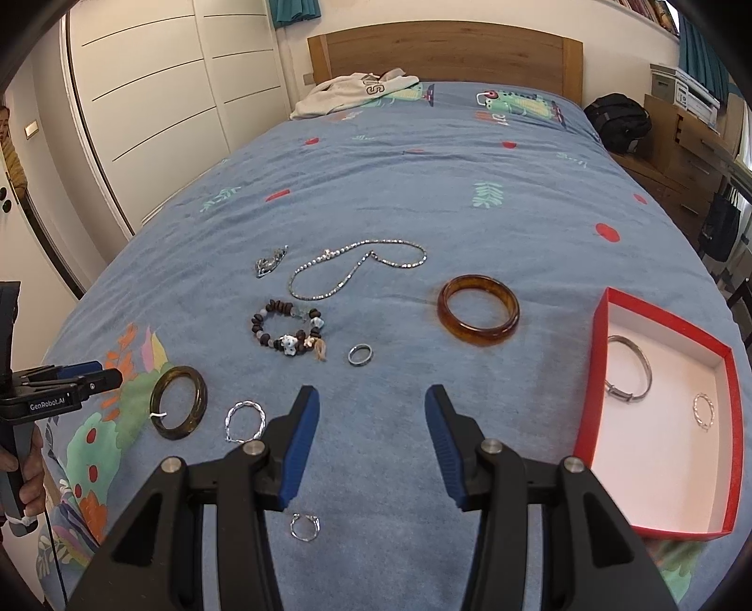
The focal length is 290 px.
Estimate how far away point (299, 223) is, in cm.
38.4
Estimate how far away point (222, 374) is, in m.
0.242
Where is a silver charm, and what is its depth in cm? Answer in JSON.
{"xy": [270, 265], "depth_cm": 33.2}
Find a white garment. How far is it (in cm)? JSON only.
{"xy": [357, 91], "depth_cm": 100.2}
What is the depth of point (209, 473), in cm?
6.4
